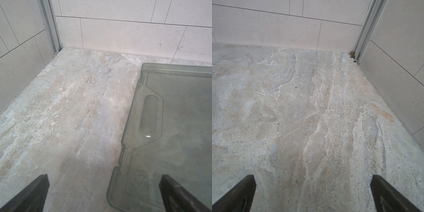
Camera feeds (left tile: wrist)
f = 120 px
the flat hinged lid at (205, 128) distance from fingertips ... 20.4 cm
